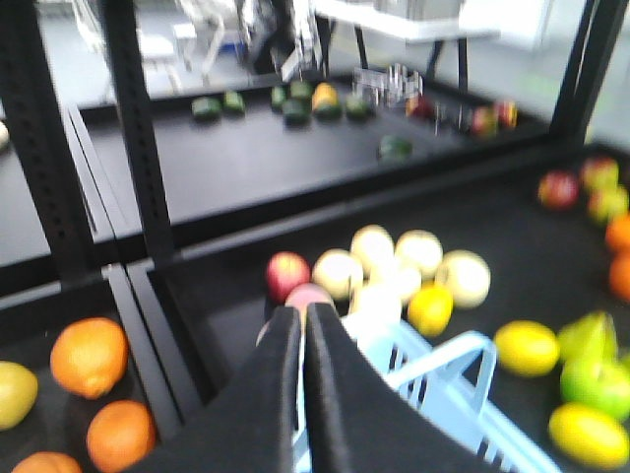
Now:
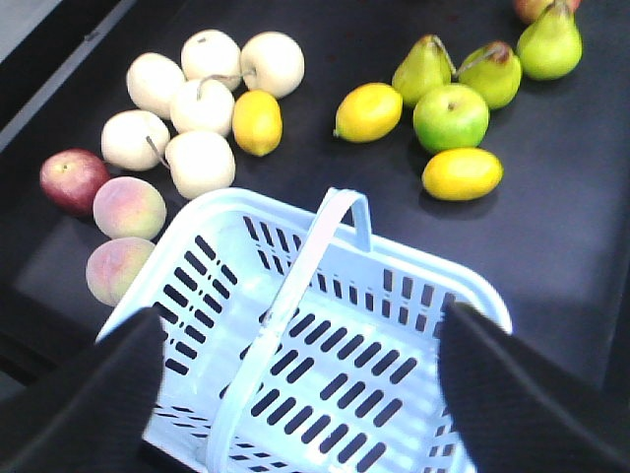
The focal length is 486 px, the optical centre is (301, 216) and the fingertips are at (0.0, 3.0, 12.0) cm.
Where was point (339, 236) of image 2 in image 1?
[457, 388]
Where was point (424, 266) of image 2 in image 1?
[520, 451]
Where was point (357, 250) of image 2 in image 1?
[468, 409]
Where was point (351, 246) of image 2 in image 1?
[464, 402]
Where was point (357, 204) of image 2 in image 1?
[487, 357]
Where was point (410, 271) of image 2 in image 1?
[505, 449]
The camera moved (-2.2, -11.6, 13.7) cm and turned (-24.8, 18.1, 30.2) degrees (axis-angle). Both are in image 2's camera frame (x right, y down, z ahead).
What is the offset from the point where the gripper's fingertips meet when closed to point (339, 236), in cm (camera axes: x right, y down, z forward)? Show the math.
Same point in image 1: (457, 388)
Lens distortion: small
Corrected for the turn = (457, 388) rotated by (24.8, -18.1, -30.2) degrees = (307, 121)
Shift in y = 121 − 236 = -115 px
Pixels from centre = 121 − 216 = -95 px
Depth = (focal length × move down − pixels from centre × move ahead) ÷ shift = (486 × (-11.6) − (-95) × 13.7) ÷ (-115) = (-5637.6 − (-1301.5)) ÷ (-115) = -4336.1 ÷ (-115) = 37.7 cm
Right of the camera = (x − centre x) × depth ÷ focal length = (339 − 301) × 37.7 ÷ 486 = 2.9 cm
Down from the camera = (y − centre y) × depth ÷ focal length = (236 − 216) × 37.7 ÷ 486 = 1.6 cm
From the fingertips = (right, down, depth) − fingertips = (2.9, 1.6, 37.7) − (0.0, 3.0, 12.0) = (2.9, -1.4, 25.7) cm
Would the fingertips close on that exact spot? no
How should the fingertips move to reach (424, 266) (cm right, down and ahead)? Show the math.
Same point in image 1: (520, 451)
Lens distortion: small
Corrected for the turn = (520, 451) rotated by (24.8, -18.1, -30.2) degrees = (373, 140)
Shift in y = 140 − 266 = -126 px
Pixels from centre = 140 − 216 = -76 px
Depth = (focal length × move down − pixels from centre × move ahead) ÷ shift = (486 × (-11.6) − (-76) × 13.7) ÷ (-126) = (-5637.6 − (-1041.2)) ÷ (-126) = -4596.4 ÷ (-126) = 36.5 cm
Right of the camera = (x − centre x) × depth ÷ focal length = (424 − 301) × 36.5 ÷ 486 = 9.2 cm
Down from the camera = (y − centre y) × depth ÷ focal length = (266 − 216) × 36.5 ÷ 486 = 3.8 cm
From the fingertips = (right, down, depth) − fingertips = (9.2, 3.8, 36.5) − (0.0, 3.0, 12.0) = (9.2, 0.8, 24.5) cm
Would the fingertips close on that exact spot? no
